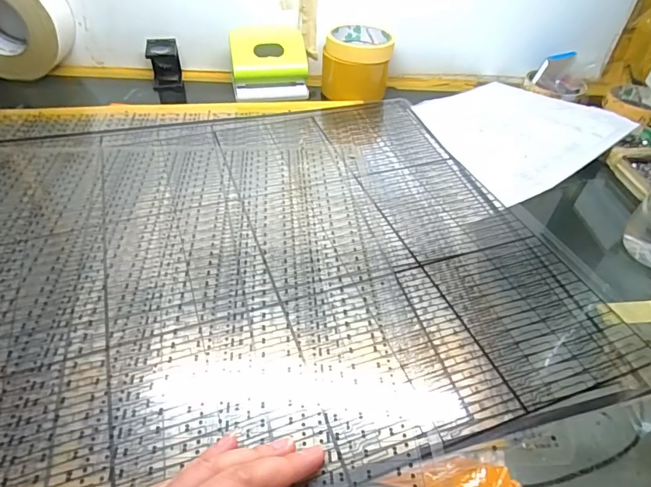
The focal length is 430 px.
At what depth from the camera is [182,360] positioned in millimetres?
290

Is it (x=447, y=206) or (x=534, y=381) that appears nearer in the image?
(x=534, y=381)

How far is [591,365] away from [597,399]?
25 millimetres

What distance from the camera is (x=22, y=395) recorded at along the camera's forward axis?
26.9cm

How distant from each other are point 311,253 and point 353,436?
158 mm

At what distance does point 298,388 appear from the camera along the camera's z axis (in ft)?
0.92

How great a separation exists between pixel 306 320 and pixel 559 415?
178 millimetres

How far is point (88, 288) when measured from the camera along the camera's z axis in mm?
331

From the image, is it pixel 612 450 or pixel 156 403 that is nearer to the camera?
pixel 156 403

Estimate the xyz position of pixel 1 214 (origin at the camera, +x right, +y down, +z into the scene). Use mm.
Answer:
(-293, -26, 393)

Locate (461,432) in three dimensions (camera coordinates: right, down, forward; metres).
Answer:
(0.083, 0.115, 0.264)

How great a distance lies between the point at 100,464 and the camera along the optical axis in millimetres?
244

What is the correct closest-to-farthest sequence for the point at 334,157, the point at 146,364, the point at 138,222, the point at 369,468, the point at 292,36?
the point at 369,468 < the point at 146,364 < the point at 138,222 < the point at 334,157 < the point at 292,36

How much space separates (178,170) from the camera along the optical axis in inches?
17.90

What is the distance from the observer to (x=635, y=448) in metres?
0.43

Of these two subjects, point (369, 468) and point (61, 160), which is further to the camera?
point (61, 160)

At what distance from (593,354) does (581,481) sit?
0.590ft

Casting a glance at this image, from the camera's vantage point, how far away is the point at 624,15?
617 mm

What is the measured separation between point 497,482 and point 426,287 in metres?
0.14

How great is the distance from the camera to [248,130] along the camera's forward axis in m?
0.52

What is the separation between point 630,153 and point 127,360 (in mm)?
558

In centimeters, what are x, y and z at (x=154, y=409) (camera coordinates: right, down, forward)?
(-10.5, 10.2, 26.6)

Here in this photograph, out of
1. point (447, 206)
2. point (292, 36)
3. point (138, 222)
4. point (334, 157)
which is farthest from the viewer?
point (292, 36)
